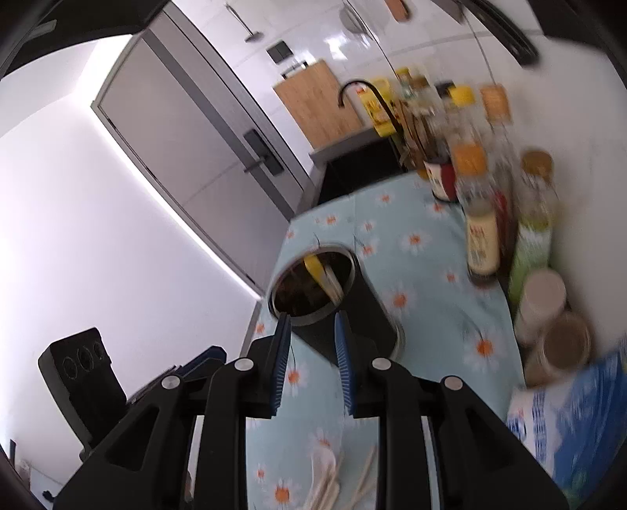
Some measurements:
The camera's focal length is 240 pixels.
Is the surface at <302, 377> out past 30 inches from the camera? No
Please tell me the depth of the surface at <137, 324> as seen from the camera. 43.0 inches
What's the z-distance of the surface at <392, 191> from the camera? 22.7 inches
